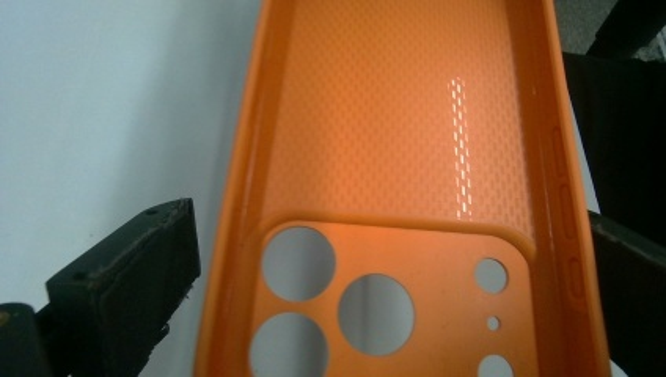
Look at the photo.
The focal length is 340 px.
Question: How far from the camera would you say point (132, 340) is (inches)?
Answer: Roughly 2.5in.

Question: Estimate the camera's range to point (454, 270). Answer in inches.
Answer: The depth is 2.7in.

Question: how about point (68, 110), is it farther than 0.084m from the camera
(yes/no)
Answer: Yes

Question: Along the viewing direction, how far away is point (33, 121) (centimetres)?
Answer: Roughly 18.9cm from the viewpoint.

